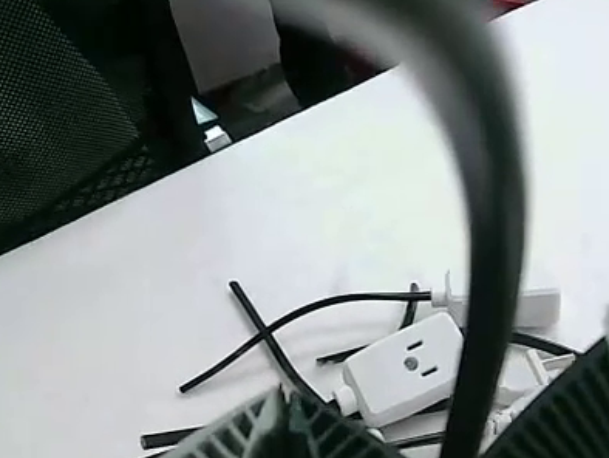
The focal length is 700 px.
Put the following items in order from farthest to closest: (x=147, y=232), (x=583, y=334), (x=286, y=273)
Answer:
(x=147, y=232), (x=286, y=273), (x=583, y=334)

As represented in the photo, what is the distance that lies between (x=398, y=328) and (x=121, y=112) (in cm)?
49.1

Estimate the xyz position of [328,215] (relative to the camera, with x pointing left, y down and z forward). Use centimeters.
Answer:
(-1.4, -0.8, 42.2)

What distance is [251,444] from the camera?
108mm

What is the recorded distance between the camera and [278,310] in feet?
1.19

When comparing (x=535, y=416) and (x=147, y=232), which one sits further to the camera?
(x=147, y=232)

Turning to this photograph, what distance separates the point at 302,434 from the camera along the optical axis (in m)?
0.11

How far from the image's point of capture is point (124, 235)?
460mm

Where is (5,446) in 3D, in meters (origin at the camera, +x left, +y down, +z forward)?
(0.141, 0.102, 0.329)

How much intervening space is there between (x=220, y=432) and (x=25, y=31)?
596 mm

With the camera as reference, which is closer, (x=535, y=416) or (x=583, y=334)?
(x=535, y=416)

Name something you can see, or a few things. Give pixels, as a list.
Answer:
- thick black cable (483, 211)

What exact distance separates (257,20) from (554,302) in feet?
6.68

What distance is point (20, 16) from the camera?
61.6cm

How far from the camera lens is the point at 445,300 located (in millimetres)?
316

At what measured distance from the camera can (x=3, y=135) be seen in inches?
25.73

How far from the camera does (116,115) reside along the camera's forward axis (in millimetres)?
728

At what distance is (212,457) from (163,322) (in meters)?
0.28
